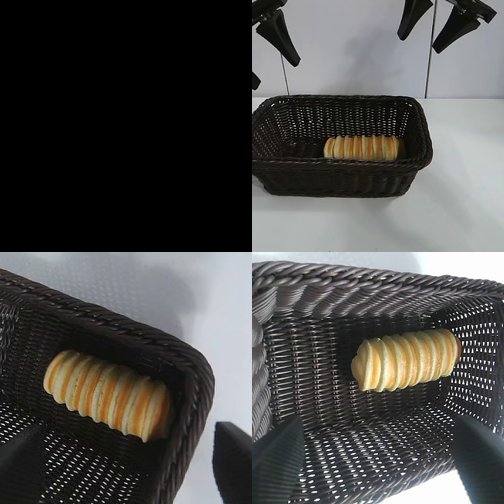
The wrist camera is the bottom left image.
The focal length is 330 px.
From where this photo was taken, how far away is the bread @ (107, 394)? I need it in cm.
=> It's 30.0 cm away.
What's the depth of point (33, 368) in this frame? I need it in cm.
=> 37.5 cm from the camera.
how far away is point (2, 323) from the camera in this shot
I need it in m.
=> Looks like 0.368 m.
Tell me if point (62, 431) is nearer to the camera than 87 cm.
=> Yep.
